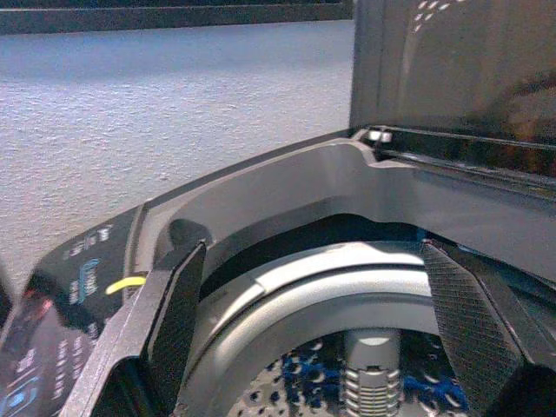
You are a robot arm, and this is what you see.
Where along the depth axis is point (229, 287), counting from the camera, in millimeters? The camera is 393mm from point (229, 287).
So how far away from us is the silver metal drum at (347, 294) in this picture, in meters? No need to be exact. About 0.44m.
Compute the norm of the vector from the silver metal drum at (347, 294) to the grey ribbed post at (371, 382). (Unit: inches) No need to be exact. About 6in.
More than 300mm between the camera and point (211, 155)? Yes.
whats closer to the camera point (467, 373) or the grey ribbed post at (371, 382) I'd say point (467, 373).
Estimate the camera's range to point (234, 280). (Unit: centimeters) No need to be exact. The camera is 40cm from point (234, 280).
